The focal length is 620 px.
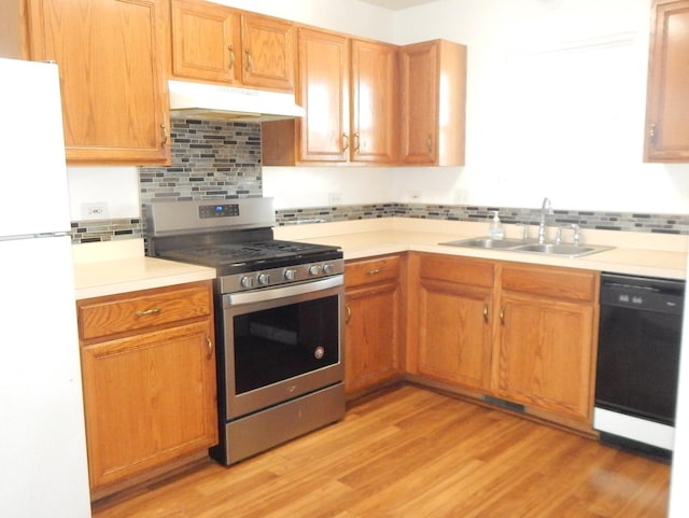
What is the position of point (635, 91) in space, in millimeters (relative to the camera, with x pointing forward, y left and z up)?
(3273, -1527, 880)

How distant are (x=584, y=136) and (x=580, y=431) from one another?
160cm

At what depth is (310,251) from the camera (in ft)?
9.95

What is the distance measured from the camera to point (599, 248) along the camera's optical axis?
3.35 meters

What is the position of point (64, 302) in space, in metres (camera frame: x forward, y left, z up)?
(2.04, 0.91, -0.14)

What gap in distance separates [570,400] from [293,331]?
1.40 metres

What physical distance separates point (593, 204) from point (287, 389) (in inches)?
77.6

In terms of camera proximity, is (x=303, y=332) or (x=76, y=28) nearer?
(x=76, y=28)

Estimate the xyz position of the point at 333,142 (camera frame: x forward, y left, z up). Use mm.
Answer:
(3541, 64, 659)

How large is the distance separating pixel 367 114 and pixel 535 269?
1372 millimetres

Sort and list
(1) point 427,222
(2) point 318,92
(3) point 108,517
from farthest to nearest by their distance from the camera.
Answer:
(1) point 427,222
(2) point 318,92
(3) point 108,517

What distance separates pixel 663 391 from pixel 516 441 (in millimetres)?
709

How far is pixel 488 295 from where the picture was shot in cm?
332

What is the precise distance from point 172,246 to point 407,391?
1.61m

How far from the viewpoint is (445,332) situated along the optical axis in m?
3.55

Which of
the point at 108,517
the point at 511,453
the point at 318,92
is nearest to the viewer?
the point at 108,517

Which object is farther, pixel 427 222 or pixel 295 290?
pixel 427 222

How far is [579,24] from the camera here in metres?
3.44

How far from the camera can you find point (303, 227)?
381 cm

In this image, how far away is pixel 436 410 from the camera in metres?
3.42

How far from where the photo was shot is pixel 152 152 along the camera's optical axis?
9.02 ft

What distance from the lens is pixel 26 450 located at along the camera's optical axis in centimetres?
202

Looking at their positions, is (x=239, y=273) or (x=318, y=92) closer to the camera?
(x=239, y=273)
